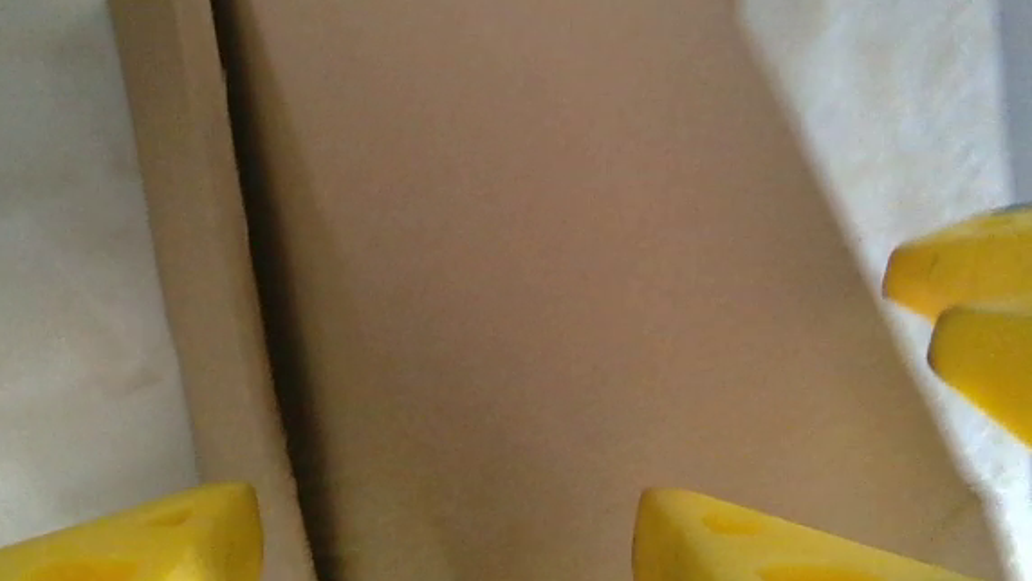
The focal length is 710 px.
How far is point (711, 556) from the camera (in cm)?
7.1
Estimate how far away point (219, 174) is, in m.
0.11
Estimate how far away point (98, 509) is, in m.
0.14
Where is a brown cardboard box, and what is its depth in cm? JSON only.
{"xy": [556, 275], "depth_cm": 12.7}
